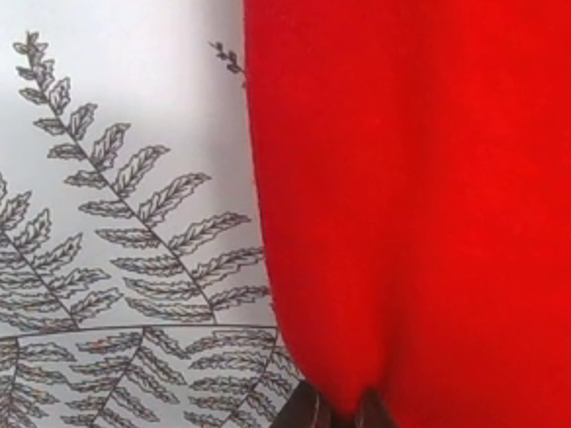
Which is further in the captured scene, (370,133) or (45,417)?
(45,417)

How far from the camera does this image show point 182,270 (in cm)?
13.7

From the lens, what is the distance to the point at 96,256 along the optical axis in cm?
13.6

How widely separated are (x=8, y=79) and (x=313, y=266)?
56 mm

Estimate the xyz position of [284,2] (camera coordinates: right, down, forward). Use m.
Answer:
(0.000, -0.031, 0.118)

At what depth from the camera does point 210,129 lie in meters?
0.128

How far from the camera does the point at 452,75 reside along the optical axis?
0.401ft

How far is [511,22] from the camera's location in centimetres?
11.9

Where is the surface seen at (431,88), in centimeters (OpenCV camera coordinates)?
(2.3, -2.0, 12.3)

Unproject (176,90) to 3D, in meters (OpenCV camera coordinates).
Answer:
(-0.017, -0.019, 0.126)

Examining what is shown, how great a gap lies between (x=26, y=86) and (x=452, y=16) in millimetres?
66

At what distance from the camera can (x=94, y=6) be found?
121 millimetres

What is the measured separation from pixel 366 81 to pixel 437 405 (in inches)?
2.53

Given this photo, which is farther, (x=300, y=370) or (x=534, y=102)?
(x=300, y=370)

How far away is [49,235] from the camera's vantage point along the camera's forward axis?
13.4 centimetres

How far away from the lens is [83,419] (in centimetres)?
14.8

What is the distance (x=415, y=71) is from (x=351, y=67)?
0.010 meters

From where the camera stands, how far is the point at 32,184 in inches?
5.14

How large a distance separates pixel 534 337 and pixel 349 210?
44mm

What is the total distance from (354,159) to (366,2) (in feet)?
0.079
